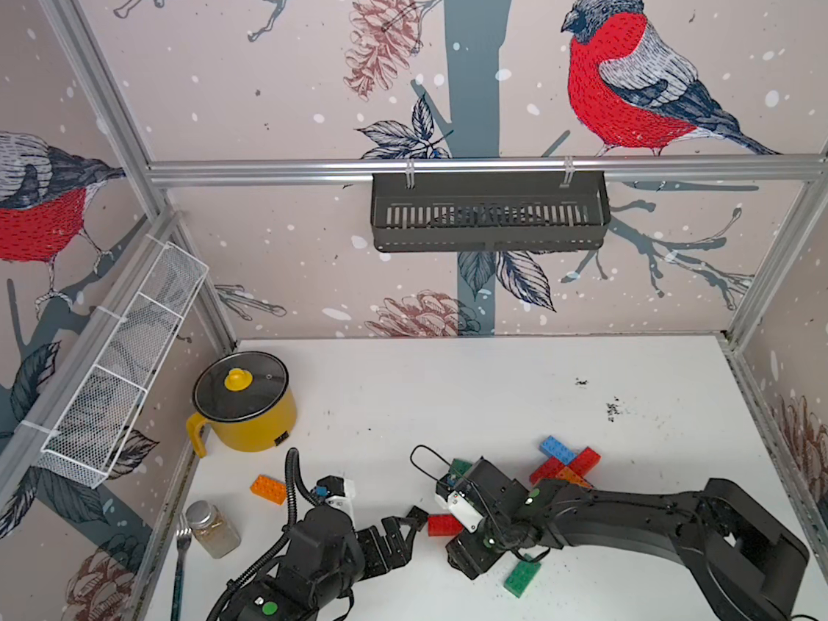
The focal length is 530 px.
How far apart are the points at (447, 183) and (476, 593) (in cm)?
69.9
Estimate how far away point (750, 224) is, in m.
1.052
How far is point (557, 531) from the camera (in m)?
0.632
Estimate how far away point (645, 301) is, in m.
1.205
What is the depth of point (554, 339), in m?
1.261
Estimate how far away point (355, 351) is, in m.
1.230
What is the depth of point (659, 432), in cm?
107.2
